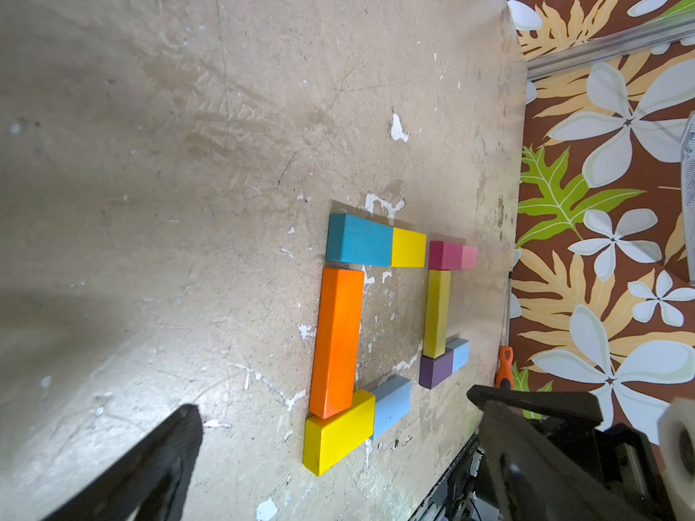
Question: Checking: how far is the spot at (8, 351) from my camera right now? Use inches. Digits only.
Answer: 3.6

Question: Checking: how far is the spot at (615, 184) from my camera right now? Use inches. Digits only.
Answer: 24.4

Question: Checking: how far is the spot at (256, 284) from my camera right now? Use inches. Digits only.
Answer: 6.2

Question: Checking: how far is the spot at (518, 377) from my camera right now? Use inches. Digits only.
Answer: 28.4

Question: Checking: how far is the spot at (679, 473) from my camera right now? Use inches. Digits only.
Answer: 5.7

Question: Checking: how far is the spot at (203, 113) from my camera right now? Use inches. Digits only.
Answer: 5.1

